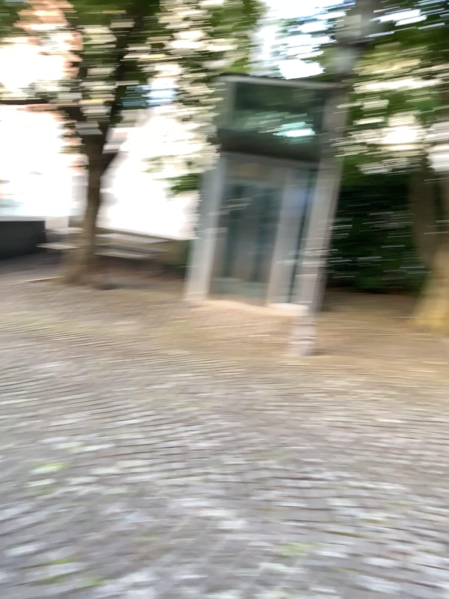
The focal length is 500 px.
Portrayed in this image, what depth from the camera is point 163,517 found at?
2.11 meters

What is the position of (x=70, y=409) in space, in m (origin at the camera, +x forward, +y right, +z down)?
(3.24, -1.00, 0.76)

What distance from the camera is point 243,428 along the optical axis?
313 cm

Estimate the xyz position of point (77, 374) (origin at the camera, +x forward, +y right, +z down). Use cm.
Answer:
(398, -118, 65)

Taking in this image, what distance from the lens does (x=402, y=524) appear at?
85.7 inches

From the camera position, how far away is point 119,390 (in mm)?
3678

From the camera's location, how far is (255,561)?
1.88 m

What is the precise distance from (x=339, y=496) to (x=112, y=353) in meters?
2.82

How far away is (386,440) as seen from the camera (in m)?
3.12

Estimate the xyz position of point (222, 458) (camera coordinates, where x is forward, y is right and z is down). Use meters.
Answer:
(2.68, -0.01, 0.90)

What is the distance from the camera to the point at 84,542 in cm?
190

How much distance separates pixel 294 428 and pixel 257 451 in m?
0.48

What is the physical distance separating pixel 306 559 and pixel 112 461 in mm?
1122

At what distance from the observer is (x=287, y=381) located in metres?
4.22

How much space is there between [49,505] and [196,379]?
206cm

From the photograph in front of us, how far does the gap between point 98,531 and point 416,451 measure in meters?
1.93

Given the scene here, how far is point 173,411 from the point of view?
3.33m
